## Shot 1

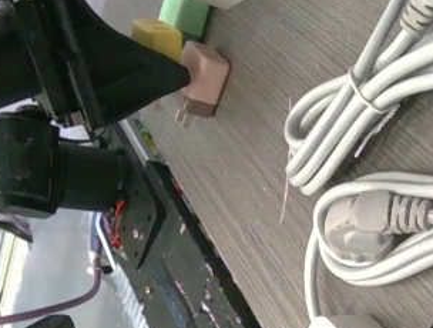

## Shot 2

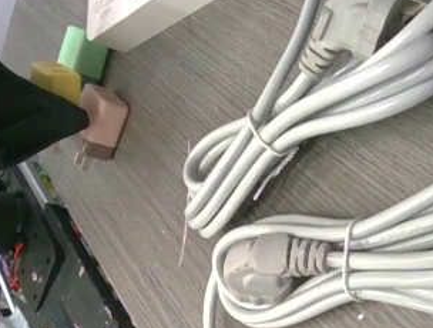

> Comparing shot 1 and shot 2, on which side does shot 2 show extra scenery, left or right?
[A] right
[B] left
A
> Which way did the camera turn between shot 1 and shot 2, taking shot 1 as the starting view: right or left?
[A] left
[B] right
B
